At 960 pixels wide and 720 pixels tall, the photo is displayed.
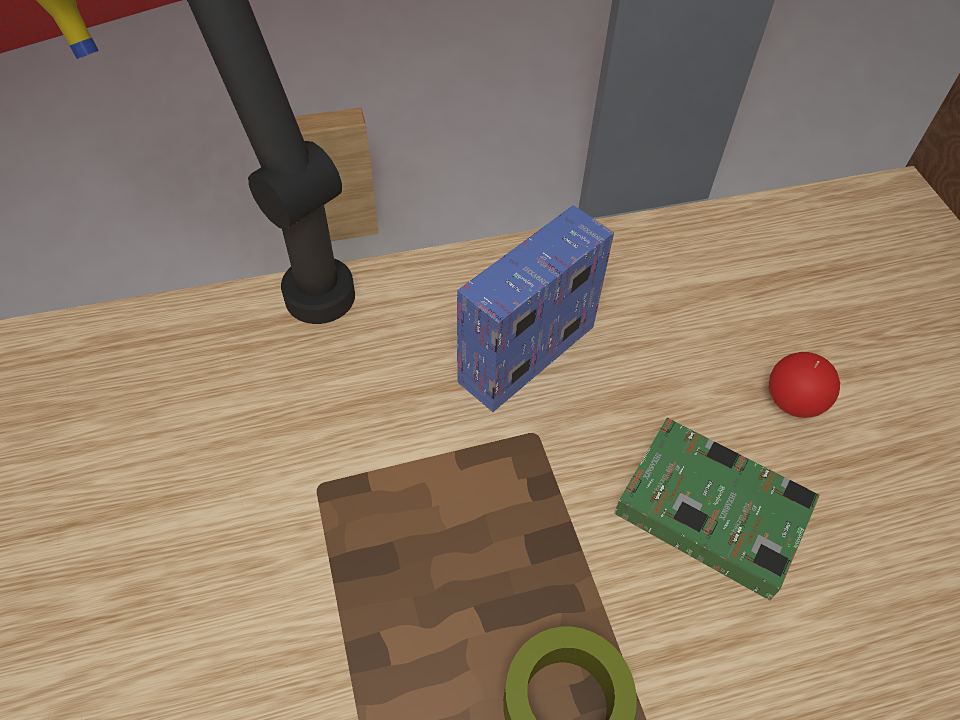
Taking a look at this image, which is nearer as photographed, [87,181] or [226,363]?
[226,363]

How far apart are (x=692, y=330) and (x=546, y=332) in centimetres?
21.7

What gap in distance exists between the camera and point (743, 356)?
0.970m

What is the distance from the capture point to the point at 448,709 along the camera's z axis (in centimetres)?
72.8

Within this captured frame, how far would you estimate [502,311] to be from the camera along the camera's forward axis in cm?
78.9

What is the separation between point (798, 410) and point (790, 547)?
0.542ft

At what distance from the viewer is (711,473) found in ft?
2.754

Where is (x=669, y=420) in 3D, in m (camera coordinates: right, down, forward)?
(0.208, 0.066, 0.877)

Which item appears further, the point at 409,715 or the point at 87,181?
the point at 87,181

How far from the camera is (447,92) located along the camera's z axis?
2.707m

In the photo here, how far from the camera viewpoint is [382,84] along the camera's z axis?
2726 mm

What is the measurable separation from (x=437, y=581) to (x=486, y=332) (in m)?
0.254

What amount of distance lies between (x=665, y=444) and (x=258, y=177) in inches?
20.10

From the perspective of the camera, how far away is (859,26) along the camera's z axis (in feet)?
9.814

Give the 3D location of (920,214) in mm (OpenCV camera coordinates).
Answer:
(618, -204, 1121)

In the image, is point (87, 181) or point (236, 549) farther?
point (87, 181)

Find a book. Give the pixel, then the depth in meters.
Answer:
(718, 508), 0.816 meters

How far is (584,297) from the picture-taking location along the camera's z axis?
0.908 m
